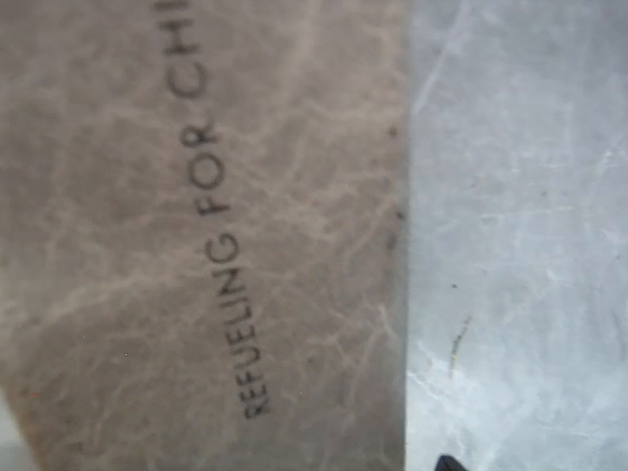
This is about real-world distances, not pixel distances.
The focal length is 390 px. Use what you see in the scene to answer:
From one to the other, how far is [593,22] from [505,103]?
0.031 meters

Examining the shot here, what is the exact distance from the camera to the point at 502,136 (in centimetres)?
11.3

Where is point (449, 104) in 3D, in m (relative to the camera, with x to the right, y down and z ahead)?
(0.034, -0.030, 0.104)

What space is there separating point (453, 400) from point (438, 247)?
57 mm

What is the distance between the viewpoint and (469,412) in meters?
0.144

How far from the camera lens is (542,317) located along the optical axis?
0.470 ft

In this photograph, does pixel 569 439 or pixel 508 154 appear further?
pixel 569 439

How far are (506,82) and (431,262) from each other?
0.048 meters

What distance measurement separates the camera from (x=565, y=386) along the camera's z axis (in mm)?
161

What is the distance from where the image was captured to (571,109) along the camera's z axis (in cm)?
12.0

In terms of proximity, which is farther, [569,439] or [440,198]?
[569,439]

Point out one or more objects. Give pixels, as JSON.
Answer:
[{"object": "eyeglass case", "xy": [164, 230]}]

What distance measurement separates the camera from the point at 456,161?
0.110 m

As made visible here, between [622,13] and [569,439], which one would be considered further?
[569,439]

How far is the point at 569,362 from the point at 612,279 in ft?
0.107

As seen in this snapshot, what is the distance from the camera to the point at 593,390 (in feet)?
0.556

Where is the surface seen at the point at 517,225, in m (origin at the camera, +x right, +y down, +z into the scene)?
(0.061, -0.002, 0.125)

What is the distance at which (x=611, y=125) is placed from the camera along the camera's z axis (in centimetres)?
12.8
